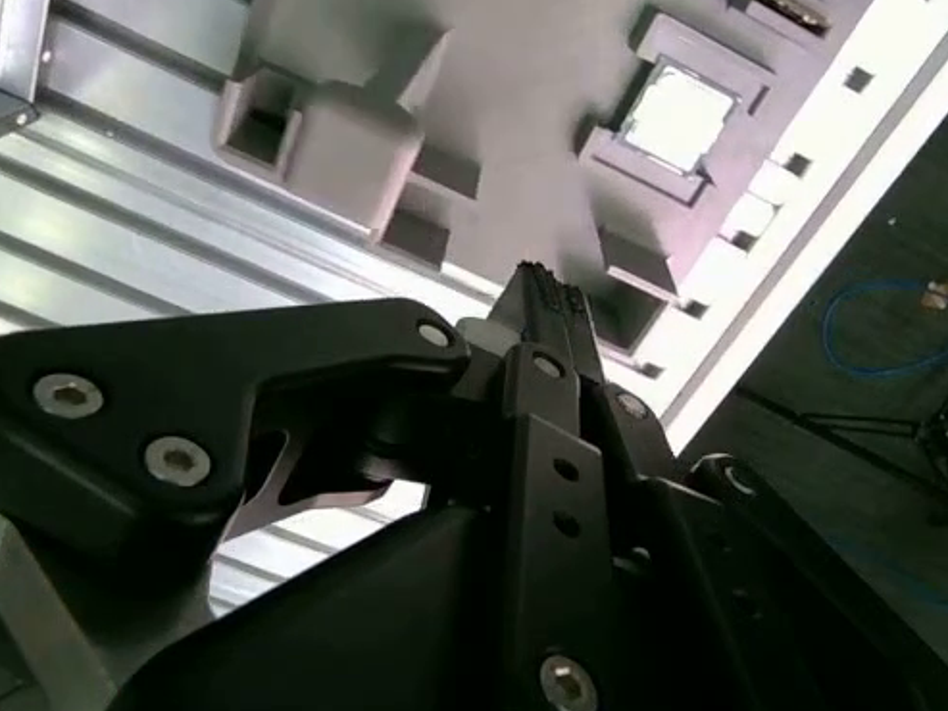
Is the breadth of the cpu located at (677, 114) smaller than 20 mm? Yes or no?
No
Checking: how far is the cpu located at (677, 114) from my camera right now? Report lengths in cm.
30.2 cm
